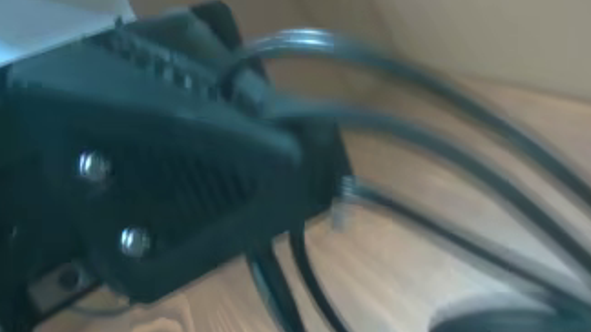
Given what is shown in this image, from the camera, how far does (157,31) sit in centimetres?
15.6

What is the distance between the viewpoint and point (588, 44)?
669 mm

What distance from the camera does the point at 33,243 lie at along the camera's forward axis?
0.163 m

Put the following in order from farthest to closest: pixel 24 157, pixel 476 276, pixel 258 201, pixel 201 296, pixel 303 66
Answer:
pixel 303 66
pixel 201 296
pixel 476 276
pixel 24 157
pixel 258 201

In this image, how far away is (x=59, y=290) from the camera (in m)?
0.169

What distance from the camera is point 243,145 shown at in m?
0.118

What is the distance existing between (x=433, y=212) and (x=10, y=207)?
627 millimetres

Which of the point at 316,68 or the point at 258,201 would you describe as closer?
the point at 258,201

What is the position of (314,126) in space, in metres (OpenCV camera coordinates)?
(0.004, -0.007, 0.117)

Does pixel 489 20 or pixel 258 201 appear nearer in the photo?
pixel 258 201

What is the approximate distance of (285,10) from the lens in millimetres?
995

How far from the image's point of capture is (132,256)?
0.148 meters

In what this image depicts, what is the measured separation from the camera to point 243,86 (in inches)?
5.11

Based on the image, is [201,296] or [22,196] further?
[201,296]

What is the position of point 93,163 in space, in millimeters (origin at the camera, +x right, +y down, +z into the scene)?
(-44, 0, 140)

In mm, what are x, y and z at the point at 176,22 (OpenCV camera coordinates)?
(-30, -37, 163)

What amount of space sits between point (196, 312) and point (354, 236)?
0.843 ft

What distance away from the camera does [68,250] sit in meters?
0.167

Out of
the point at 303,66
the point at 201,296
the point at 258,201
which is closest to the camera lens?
the point at 258,201

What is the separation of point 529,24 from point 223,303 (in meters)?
0.554

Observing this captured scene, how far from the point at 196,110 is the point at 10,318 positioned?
0.272 feet

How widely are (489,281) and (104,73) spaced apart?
53.8cm
